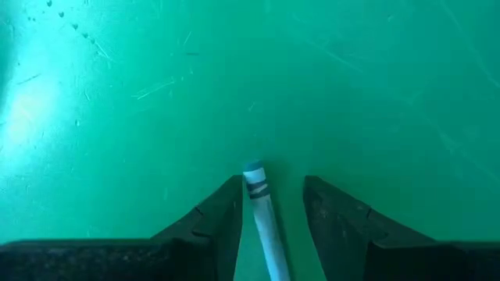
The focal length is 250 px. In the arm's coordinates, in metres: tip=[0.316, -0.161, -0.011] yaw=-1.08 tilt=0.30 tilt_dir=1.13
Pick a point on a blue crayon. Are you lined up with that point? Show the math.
Blue crayon: at (262, 215)
Where the gripper would land: (275, 186)
Error right in the image ≈ -0.005 m
Error up in the image ≈ -0.010 m
Image right, in the arm's axes = (cos(yaw), sin(yaw)) = (cos(-1.08), sin(-1.08)) = (0.471, -0.882)
Image up, in the arm's axes = (-sin(yaw), cos(yaw)) = (0.882, 0.471)
Move = error right * image right + error up * image up = -0.005 * (0.471, -0.882) + (-0.010) * (0.882, 0.471) = (-0.011, 0.000) m
New position = tip + move = (0.316, -0.161) + (-0.011, 0.000) = (0.305, -0.161) m
Distance to move = sqrt((-0.011)^2 + 0.000^2) = 0.011 m
Lined up (within 0.02 m)? 0.011 < 0.02, so yes
